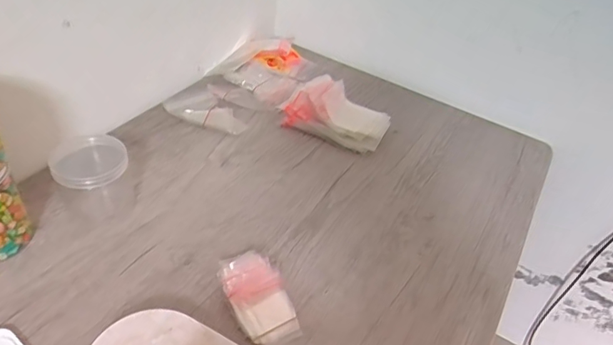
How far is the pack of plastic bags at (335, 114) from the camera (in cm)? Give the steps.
Edge pixels: (292, 94), (387, 130)
Real span: about 18.9 cm
Span in the image = sqrt((387 - 292)^2 + (130 - 94)^2) = 102 px
Focal length: about 460 px
Distance from the camera = focal length * real span / span in the image = 460 * 18.9 / 102 = 85.2 cm
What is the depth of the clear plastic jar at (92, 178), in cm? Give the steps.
Edge pixels: (78, 136), (100, 222)
Real span: about 12.7 cm
Span in the image = sqrt((100 - 78)^2 + (222 - 136)^2) = 89 px
Distance from the camera = focal length * real span / span in the image = 460 * 12.7 / 89 = 65.6 cm
